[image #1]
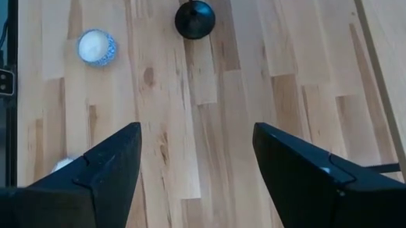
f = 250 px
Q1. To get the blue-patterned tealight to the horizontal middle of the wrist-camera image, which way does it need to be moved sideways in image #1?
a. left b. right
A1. b.

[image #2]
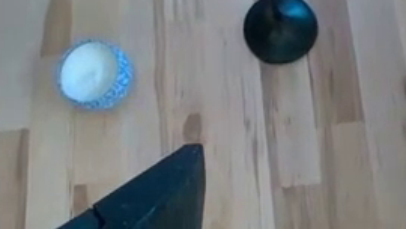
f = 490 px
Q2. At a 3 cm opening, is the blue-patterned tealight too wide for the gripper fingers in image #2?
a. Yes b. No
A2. a.

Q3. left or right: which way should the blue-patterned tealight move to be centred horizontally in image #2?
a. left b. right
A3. b.

